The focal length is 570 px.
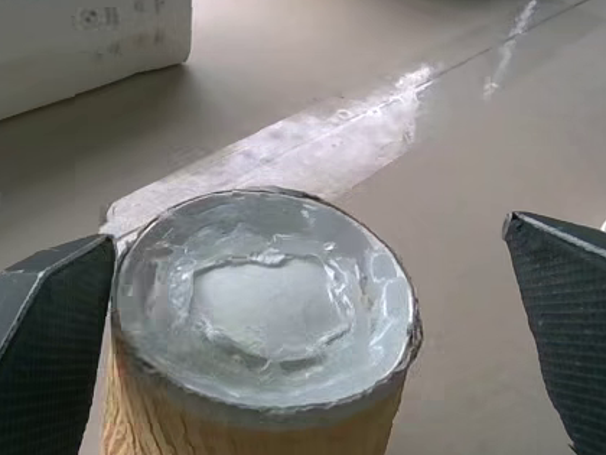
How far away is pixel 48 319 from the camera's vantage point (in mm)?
71

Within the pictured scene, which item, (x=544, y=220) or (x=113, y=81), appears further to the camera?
(x=113, y=81)

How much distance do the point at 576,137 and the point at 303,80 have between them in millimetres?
158

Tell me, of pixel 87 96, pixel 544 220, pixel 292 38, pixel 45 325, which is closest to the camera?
pixel 45 325

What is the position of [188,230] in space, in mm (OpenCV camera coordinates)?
(-21, 1, 105)

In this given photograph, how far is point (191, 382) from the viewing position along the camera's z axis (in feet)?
0.265

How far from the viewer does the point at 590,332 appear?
0.080 m

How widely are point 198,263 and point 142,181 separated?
0.538 ft

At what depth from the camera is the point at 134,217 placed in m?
0.234

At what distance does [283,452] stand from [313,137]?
0.225 m

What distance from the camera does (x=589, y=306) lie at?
0.265ft

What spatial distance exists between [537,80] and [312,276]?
335 millimetres

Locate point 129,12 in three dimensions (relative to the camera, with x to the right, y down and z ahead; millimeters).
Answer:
(-92, -114, 294)

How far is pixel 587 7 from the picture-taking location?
49.4 cm

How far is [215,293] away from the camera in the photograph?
9.5cm

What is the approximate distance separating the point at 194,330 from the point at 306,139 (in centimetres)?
21.6

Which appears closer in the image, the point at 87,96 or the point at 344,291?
the point at 344,291

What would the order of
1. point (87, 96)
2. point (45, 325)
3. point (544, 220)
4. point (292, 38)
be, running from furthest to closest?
point (292, 38) → point (87, 96) → point (544, 220) → point (45, 325)

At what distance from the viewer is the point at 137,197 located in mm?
243

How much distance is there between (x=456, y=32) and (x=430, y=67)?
69 millimetres

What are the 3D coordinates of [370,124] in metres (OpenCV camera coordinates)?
(0.036, -0.056, 0.314)

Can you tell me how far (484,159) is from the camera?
11.87 inches
